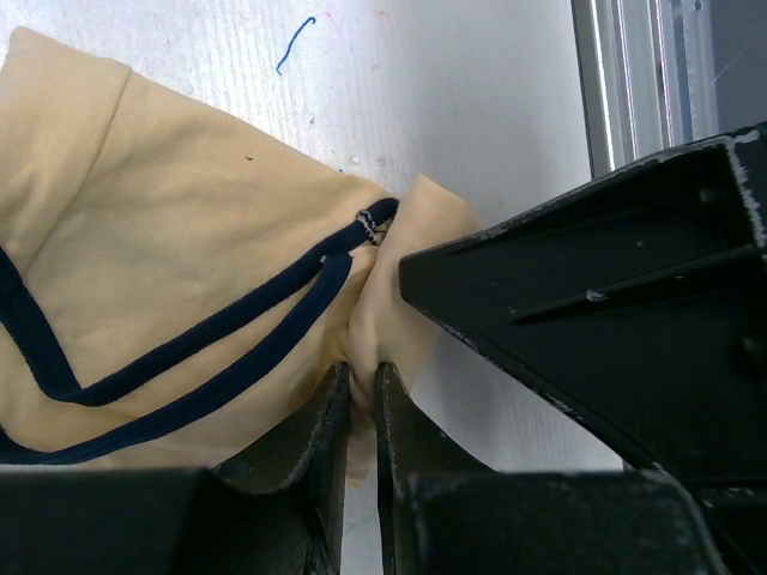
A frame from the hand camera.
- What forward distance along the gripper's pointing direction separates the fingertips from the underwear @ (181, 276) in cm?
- About 1.4 cm.
